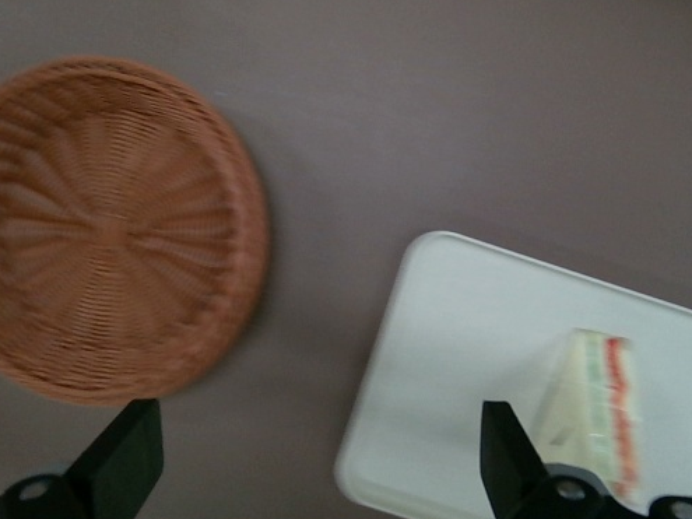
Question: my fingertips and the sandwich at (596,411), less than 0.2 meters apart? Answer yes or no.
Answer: No

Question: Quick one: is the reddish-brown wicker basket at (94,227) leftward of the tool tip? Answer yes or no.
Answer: Yes

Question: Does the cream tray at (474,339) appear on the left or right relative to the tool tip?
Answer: Right.

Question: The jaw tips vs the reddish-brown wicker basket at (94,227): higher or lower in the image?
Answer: The jaw tips are lower in the image.

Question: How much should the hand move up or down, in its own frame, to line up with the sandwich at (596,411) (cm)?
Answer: The up/down move of the end effector in its own frame that lines it up with the sandwich at (596,411) is 14.6 centimeters down.

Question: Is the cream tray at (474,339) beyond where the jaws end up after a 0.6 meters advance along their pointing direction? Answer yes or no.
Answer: No

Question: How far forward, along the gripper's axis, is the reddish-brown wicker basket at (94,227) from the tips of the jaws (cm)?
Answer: Looks like 34.1 centimeters.

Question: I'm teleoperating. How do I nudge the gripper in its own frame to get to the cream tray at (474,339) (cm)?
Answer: It's 11.4 centimeters to the right, 10.0 centimeters down and 32.5 centimeters forward in the gripper's frame.

